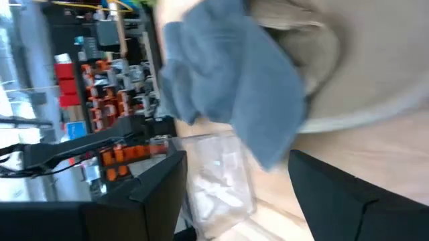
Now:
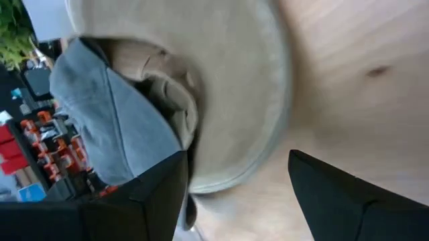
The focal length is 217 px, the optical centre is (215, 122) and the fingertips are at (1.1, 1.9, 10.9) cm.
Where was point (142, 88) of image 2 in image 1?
[275, 37]
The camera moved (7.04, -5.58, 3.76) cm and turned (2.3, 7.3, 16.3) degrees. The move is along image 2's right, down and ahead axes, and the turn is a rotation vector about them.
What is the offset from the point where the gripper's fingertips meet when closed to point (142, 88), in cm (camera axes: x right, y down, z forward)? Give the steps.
Same point in image 1: (275, 37)
Lens distortion: small
With the camera's turn undone = (275, 37) rotated by (-2.3, -7.3, -16.3) degrees = (222, 39)
Parallax in x = 222 - 142 = 80 px
Pixels from centre = 222 - 215 = 7 px
Depth = (focal length * move right - pixels from centre * move ahead) / parallax = (217 * 7.04 - 7 * 3.76) / 80 = (1527.68 - 26.32) / 80 = 1501.36 / 80 = 18.8 cm
Right of the camera = (x - centre x) * depth / focal length = (142 - 215) * 18.8 / 217 = -6.3 cm
Down from the camera = (y - centre y) * depth / focal length = (88 - 122) * 18.8 / 217 = -2.9 cm
Offset = (right, down, depth) - fingertips = (-6.3, -2.9, 18.8) - (1.1, 1.9, 10.9) = (-7.4, -4.8, 7.9) cm
If I closed now, would that point be between the fingertips? no
